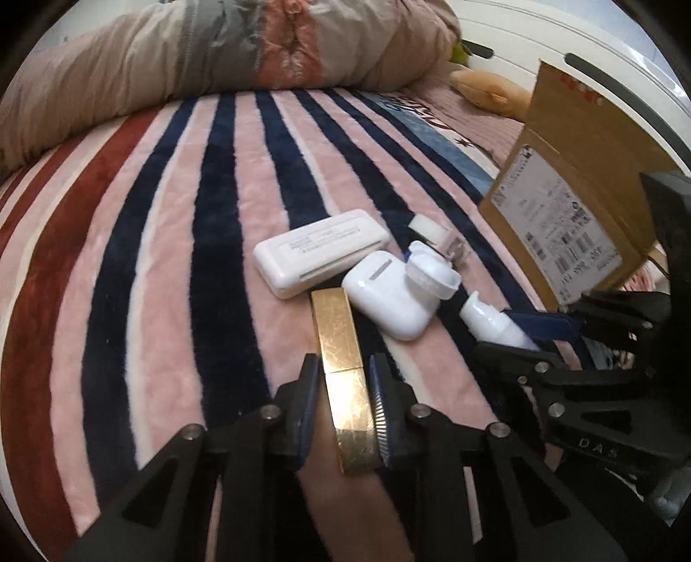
Edge to edge, the falling gold bar at pixel x=346, y=387 spans 0.6 inches.
The z-distance from the camera to the striped blanket at pixel x=142, y=323 is 4.3 inches.
In terms of distance to the camera, between the falling gold bar at pixel x=346, y=387 and the orange plush toy at pixel x=492, y=92 the larger belongs to the orange plush toy.
